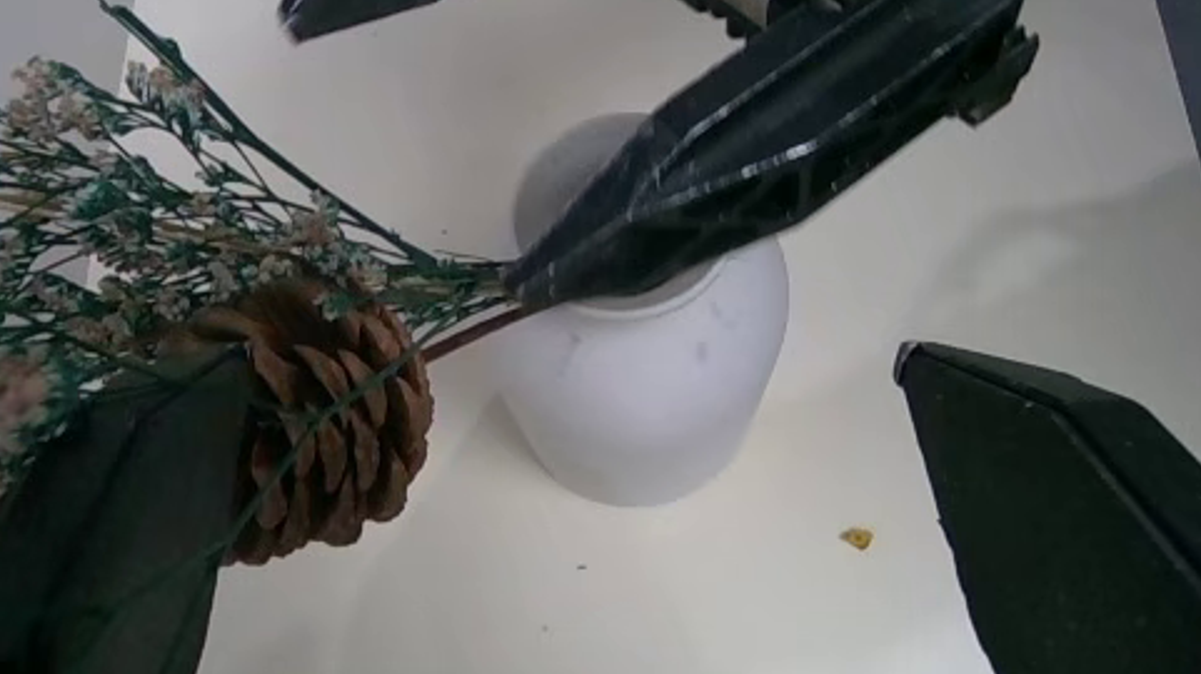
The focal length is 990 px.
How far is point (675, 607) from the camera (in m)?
0.293
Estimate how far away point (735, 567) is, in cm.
29.3
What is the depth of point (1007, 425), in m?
0.084
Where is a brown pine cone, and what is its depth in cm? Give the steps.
Pixel: (335, 475)
Endpoints: (296, 282), (339, 545)
Span in the image = sqrt((339 - 296)**2 + (545 - 282)**2) = 266 px
True span ~ 3.5 cm
Distance = focal length * true span / span in the image = 990 * 3.5 / 266 = 13.0 cm
